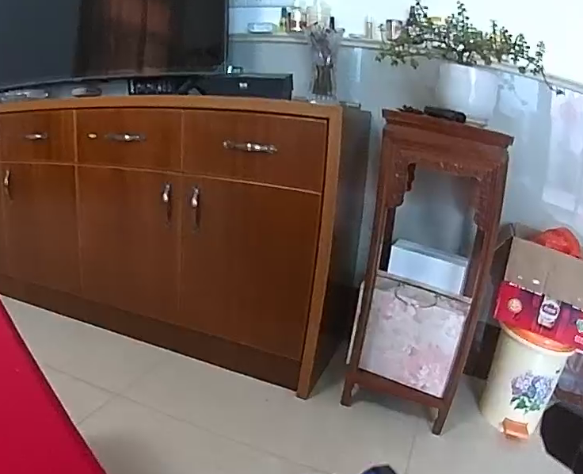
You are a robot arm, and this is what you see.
sensor-to-point at (196, 28) distance: 1.45 m
sensor-to-point at (209, 341) distance: 1.38 m
sensor-to-point at (492, 342) distance: 1.54 m
sensor-to-point at (214, 193) distance: 1.26 m
sensor-to-point at (357, 463) distance: 1.07 m
sensor-to-point at (314, 221) distance: 1.19 m
the point at (492, 342) ↔ the point at (253, 97) distance: 1.08 m
depth of the point at (253, 97): 1.27 m
